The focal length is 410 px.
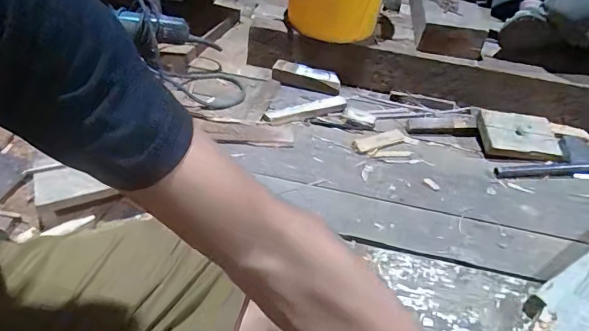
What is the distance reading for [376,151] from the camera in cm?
89.1

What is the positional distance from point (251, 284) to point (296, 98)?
75.4 cm

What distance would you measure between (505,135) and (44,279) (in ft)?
2.920

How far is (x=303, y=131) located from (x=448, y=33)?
1.381 feet

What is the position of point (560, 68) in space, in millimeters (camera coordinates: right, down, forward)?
(680, -250, 1042)

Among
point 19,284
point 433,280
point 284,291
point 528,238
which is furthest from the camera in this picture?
point 528,238

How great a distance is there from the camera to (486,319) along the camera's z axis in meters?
0.651

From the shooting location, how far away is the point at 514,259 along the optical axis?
728 millimetres

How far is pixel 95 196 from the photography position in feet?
2.099

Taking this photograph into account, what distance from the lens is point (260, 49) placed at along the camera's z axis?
3.553ft

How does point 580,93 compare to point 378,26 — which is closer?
point 580,93

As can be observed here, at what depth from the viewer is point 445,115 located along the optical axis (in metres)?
0.983

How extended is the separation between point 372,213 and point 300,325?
508 millimetres

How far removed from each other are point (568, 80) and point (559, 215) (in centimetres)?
34.3

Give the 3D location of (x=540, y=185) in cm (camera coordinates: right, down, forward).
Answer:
(51.4, 4.0, 86.9)

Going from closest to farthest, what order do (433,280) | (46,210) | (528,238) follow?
(46,210)
(433,280)
(528,238)

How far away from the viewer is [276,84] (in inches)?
41.15

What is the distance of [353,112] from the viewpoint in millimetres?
965

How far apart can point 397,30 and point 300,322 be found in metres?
0.945

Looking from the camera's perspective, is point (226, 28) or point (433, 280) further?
point (226, 28)

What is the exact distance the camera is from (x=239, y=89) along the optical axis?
3.325 feet

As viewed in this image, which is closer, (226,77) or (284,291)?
(284,291)

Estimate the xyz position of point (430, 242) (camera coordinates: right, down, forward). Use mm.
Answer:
(239, 133, 738)
